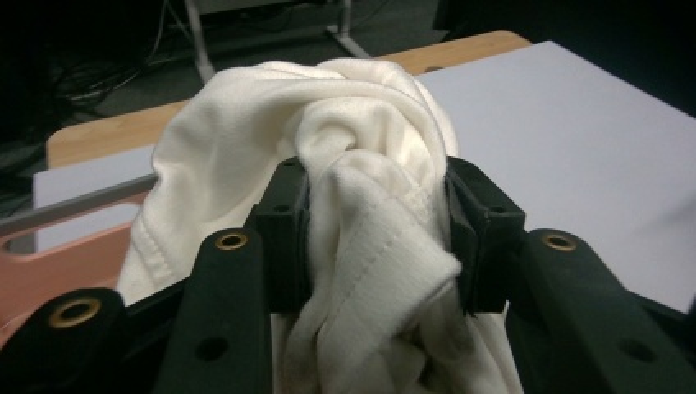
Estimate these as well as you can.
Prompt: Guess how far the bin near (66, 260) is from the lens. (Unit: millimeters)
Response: 256

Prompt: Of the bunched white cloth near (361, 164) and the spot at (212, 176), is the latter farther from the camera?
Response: yep

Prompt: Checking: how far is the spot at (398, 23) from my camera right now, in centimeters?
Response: 205.7

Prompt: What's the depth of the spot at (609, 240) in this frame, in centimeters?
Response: 35.9

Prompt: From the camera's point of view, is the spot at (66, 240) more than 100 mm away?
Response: yep

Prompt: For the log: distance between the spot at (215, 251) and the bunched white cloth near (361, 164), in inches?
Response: 1.6

